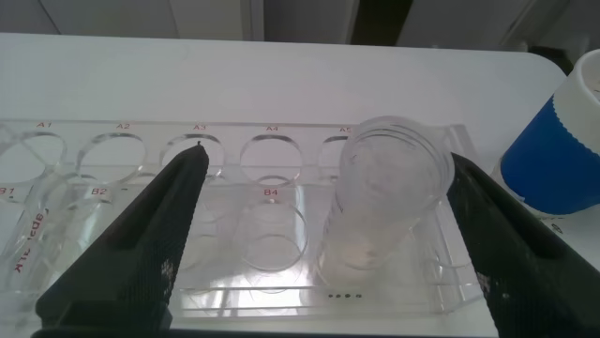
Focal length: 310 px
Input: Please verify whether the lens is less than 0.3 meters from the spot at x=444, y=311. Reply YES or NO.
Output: YES
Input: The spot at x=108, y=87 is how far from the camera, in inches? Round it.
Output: 10 inches
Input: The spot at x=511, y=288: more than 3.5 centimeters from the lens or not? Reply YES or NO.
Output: YES
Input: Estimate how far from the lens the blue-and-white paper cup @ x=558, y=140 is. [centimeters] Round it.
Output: 17 centimeters
